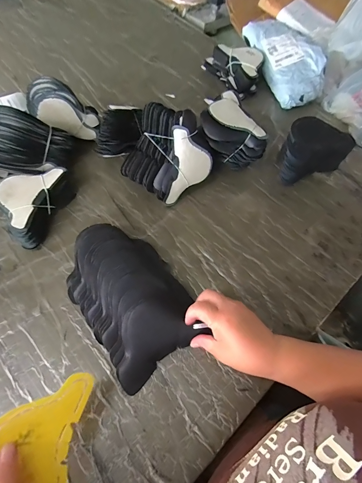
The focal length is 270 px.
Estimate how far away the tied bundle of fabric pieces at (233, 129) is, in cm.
52.5
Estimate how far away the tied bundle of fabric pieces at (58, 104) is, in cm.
53.3
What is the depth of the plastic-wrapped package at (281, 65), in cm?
67.2
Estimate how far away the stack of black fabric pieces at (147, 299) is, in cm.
39.5
